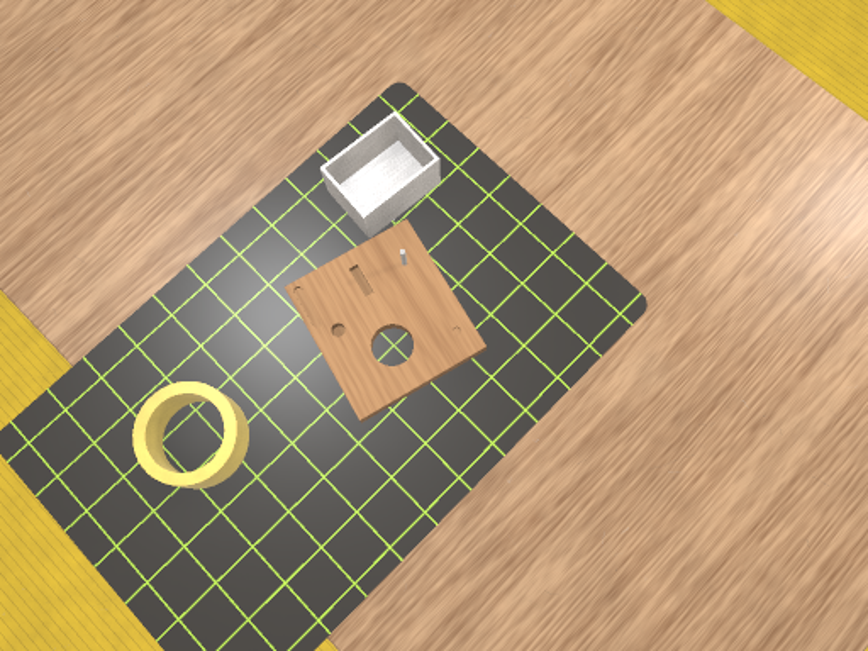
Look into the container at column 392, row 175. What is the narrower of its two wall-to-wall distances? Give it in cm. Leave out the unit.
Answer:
6.5
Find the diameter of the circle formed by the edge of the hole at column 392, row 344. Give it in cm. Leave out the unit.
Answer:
4.4
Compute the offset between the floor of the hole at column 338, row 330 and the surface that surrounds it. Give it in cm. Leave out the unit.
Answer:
1.2
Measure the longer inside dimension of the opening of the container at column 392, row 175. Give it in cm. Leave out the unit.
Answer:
9.3
